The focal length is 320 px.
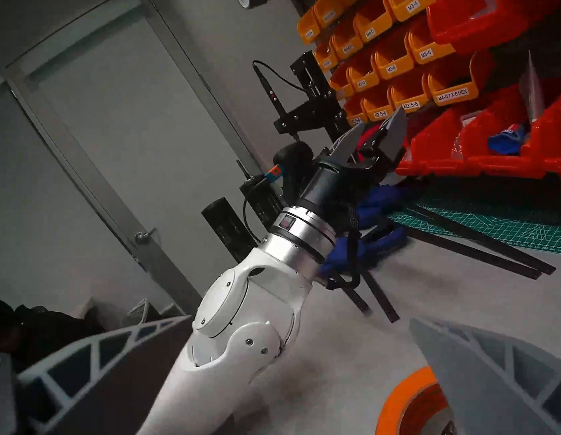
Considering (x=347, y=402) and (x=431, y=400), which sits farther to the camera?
(x=347, y=402)

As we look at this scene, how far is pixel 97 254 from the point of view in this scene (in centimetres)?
218.9

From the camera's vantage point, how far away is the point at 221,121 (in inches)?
91.55

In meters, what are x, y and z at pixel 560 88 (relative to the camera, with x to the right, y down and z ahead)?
(0.371, -0.177, 0.360)

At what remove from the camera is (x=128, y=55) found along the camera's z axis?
210.0cm

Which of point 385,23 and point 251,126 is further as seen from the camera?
point 251,126

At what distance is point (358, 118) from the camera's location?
2.508ft

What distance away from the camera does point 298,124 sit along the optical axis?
721 millimetres

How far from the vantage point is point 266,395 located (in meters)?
0.416

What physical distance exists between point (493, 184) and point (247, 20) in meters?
1.234

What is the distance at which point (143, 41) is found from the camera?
2.116 m

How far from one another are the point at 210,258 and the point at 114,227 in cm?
69.7

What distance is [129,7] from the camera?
2.042m

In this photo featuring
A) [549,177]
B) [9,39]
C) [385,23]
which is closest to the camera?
[549,177]

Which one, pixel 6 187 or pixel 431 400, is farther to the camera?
pixel 6 187

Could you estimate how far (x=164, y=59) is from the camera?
7.122ft

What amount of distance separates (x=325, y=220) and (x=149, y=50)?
7.613ft

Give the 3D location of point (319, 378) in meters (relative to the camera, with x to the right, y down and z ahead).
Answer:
(0.048, 0.205, 0.390)

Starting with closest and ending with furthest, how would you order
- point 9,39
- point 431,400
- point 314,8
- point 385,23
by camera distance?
point 431,400, point 385,23, point 314,8, point 9,39

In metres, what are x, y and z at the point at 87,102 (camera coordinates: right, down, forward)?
(-1.277, -0.766, 2.055)

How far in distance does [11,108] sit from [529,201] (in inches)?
107.31

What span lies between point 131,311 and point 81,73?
5.457 ft

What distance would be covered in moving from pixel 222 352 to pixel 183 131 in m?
2.170
